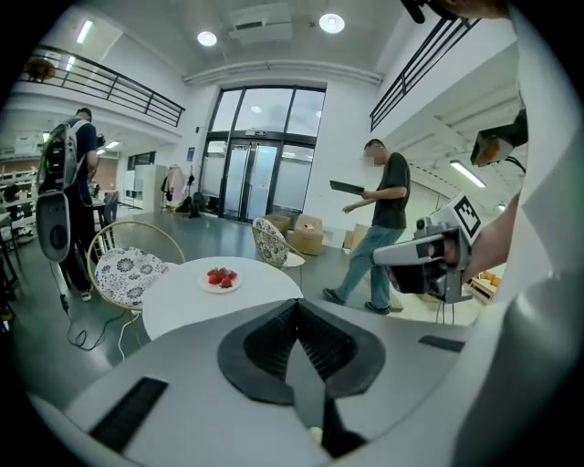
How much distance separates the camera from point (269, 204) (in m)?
3.836

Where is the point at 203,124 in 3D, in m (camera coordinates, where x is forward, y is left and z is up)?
(3.191, 2.787, 3.330)

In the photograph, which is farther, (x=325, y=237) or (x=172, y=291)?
(x=325, y=237)

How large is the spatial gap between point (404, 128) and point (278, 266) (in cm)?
252.5

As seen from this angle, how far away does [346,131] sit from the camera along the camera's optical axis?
2943mm

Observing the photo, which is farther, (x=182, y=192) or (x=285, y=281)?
(x=182, y=192)

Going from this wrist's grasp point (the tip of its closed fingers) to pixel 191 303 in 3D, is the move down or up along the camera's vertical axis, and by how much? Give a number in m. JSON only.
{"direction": "down", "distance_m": 0.143}

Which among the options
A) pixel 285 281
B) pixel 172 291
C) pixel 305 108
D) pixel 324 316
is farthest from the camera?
pixel 305 108

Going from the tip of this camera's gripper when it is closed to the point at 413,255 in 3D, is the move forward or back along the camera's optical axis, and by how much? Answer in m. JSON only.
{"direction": "forward", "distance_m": 0.038}

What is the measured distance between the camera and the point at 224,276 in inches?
16.70

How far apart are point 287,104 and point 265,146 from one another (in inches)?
57.48

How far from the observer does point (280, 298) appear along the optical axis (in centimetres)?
41.2

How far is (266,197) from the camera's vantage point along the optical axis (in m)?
3.814

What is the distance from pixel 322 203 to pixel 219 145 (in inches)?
144.74

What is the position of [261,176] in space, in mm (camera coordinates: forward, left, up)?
(3708, 914, 1560)

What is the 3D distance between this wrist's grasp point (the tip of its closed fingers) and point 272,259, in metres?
0.928

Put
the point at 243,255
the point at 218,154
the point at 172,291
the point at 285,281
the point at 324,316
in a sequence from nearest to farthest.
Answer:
the point at 324,316 < the point at 172,291 < the point at 285,281 < the point at 243,255 < the point at 218,154

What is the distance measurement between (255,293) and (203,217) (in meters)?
4.363

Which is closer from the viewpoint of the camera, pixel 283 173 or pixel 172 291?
pixel 172 291

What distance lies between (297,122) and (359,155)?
1.935 metres

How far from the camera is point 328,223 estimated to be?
3496mm

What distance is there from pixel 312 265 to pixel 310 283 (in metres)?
0.527

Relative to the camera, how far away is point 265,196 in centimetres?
381.1

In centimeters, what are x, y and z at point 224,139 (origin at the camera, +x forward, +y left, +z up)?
(354.3, 215.8, 286.8)

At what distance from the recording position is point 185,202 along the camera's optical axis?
3377 millimetres

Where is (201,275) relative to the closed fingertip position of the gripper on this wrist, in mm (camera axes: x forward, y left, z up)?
(311, 333, -101)

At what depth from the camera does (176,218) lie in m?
3.170
